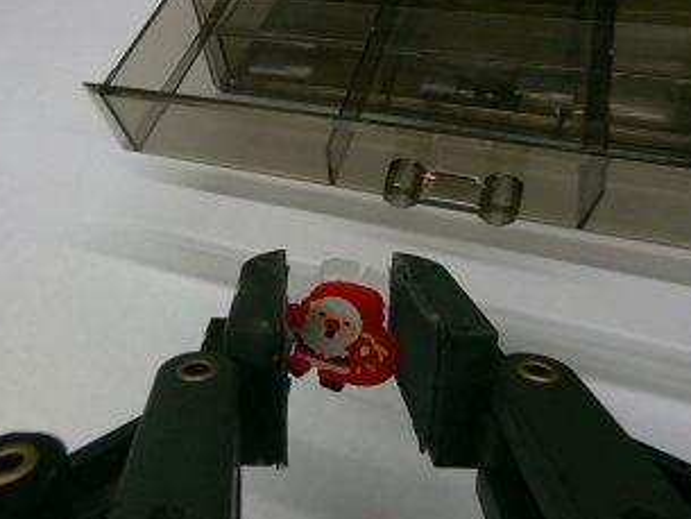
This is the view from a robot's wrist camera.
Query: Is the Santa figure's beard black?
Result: No, the Santa figure's beard is white.
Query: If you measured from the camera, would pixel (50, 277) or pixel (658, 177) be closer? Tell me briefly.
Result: Should be pixel (658, 177).
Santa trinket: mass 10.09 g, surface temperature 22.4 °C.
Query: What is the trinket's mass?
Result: The trinket's mass is 10.09 g.
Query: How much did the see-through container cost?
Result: Can't tell from the photo.
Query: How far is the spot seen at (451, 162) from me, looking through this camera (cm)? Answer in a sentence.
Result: The spot seen at (451, 162) sits about 13.1 cm away.
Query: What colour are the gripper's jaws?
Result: The gripper's jaws are black.
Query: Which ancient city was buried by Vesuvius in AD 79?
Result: Pompeii was buried when Vesuvius erupted in AD 79.
